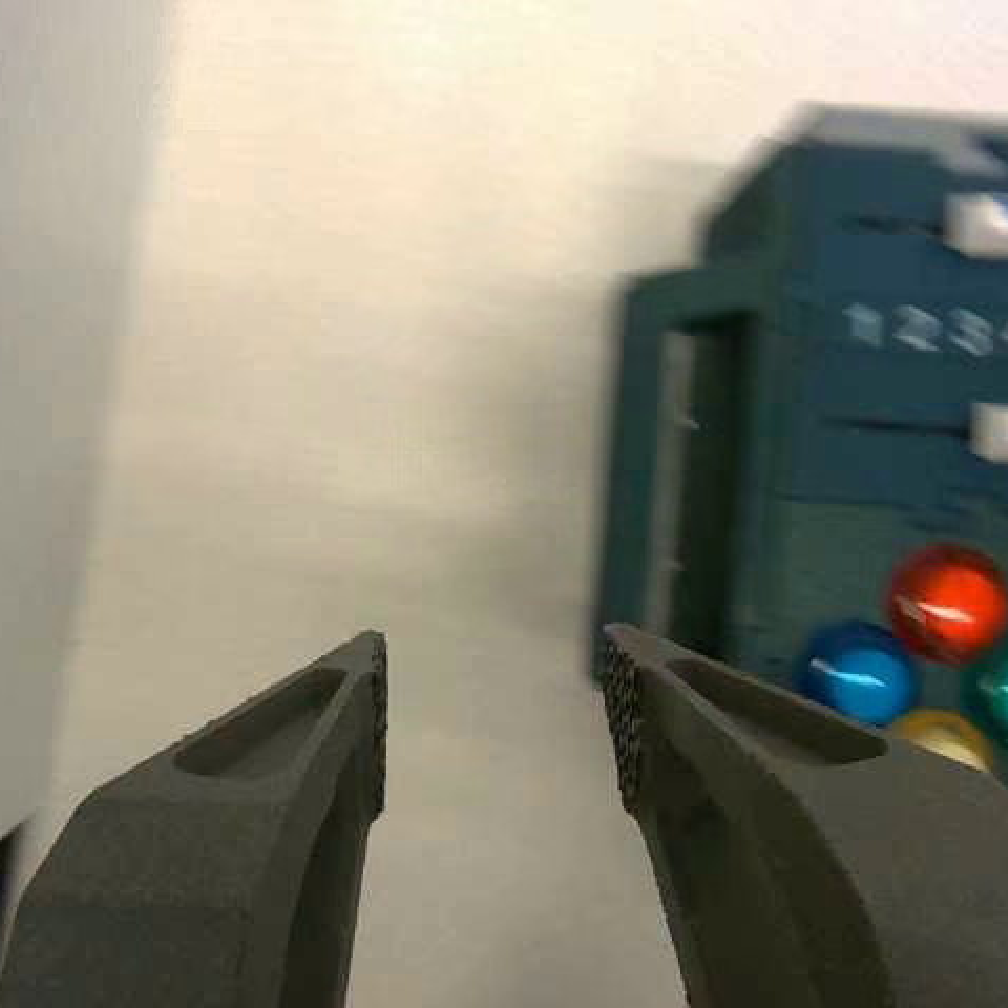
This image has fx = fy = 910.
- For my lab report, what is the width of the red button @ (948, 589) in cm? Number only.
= 3.2
